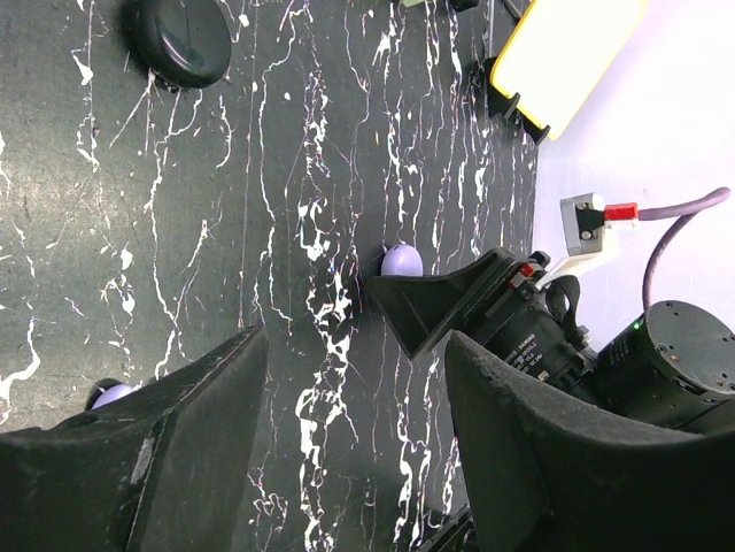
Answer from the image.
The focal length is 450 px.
Between the spot at pixel column 327, row 190 and the spot at pixel column 635, row 327, the more distant from the lens is the spot at pixel column 327, row 190.
Looking through the camera, the spot at pixel column 138, row 202 is about 216 millimeters away.
Measured from the camera, the spot at pixel column 484, row 445 is 100 millimeters away.
Between the spot at pixel column 439, row 155 and the spot at pixel column 488, row 90, the nearer to the camera turns out to be the spot at pixel column 439, row 155.
The range from the camera to the spot at pixel column 182, row 331 is 240 millimeters.
A string stretched from the spot at pixel column 488, row 90 to the spot at pixel column 635, row 327 would measure 394 millimeters.
Measured point to point, the spot at pixel column 182, row 331 and the spot at pixel column 327, row 190 are 145 millimeters apart.
